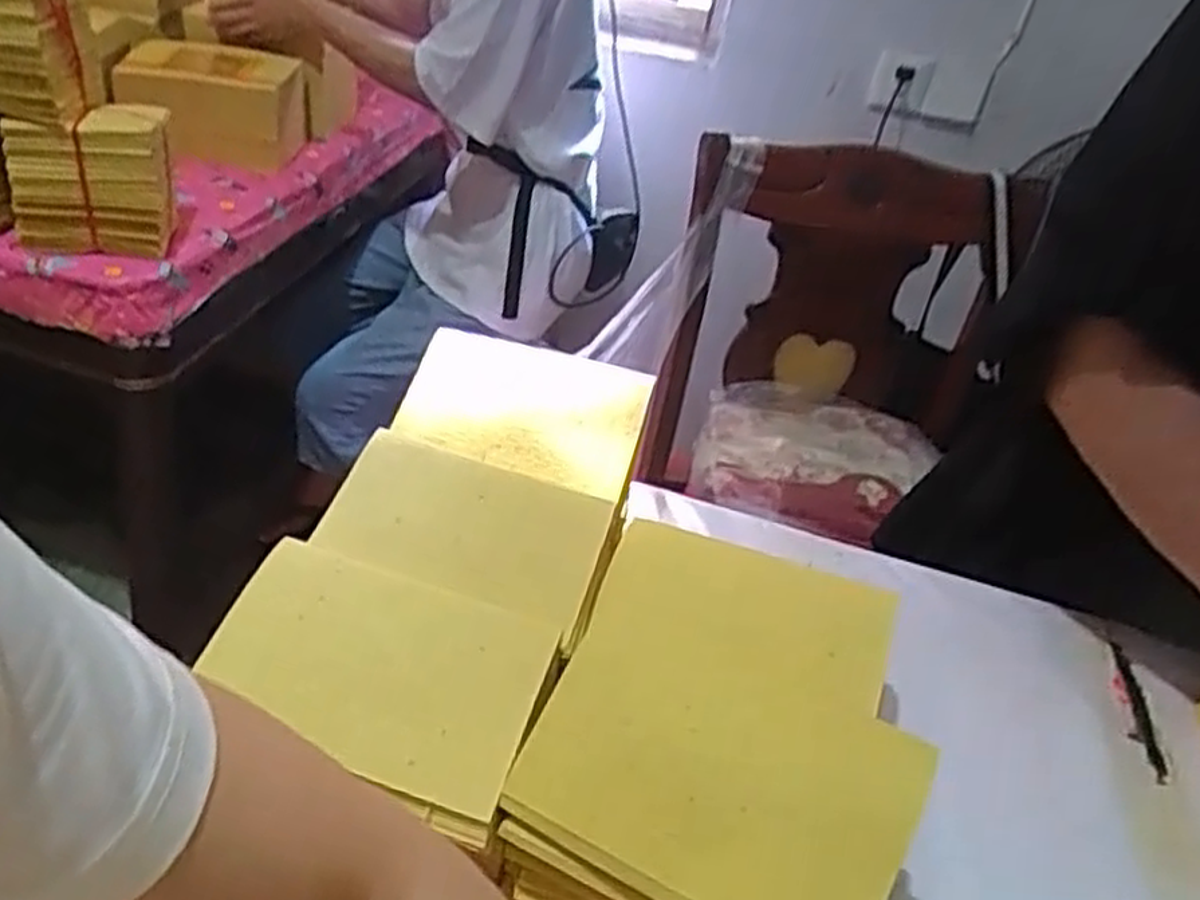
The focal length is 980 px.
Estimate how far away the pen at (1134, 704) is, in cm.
63.7
